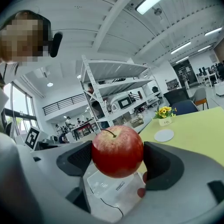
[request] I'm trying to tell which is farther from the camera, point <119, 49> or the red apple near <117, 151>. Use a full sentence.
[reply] Of the two, point <119, 49> and the red apple near <117, 151>, the farther is point <119, 49>.
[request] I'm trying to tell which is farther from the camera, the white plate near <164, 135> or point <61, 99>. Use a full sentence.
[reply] Of the two, the white plate near <164, 135> and point <61, 99>, the farther is point <61, 99>.
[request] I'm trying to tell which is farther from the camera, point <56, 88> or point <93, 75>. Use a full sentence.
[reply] Of the two, point <56, 88> and point <93, 75>, the farther is point <56, 88>.
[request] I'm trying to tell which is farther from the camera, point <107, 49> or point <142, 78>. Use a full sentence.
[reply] Of the two, point <107, 49> and point <142, 78>, the farther is point <142, 78>.
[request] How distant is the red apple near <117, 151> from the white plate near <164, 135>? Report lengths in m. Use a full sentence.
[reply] Measured in 3D, the distance from the white plate near <164, 135> to the red apple near <117, 151> is 0.54 m.
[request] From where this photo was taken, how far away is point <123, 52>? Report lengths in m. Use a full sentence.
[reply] From where the picture was taken, point <123, 52> is about 1.97 m away.
